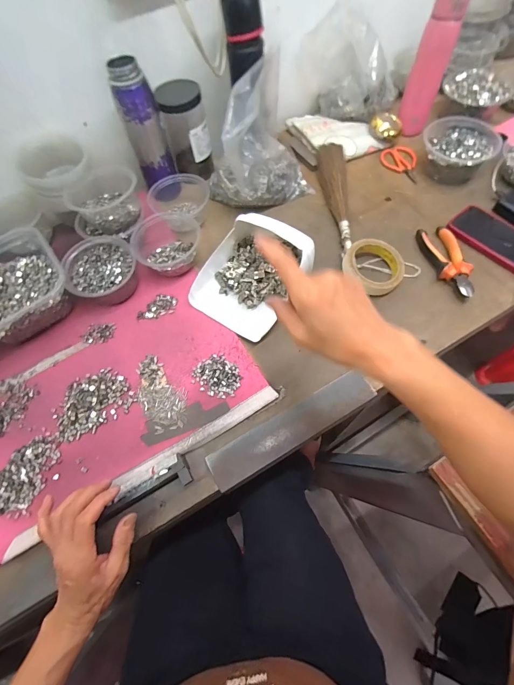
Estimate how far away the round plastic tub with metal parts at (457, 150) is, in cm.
60.9
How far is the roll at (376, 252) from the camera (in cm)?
52.1
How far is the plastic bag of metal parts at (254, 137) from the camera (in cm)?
57.0
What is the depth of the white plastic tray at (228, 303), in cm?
50.8
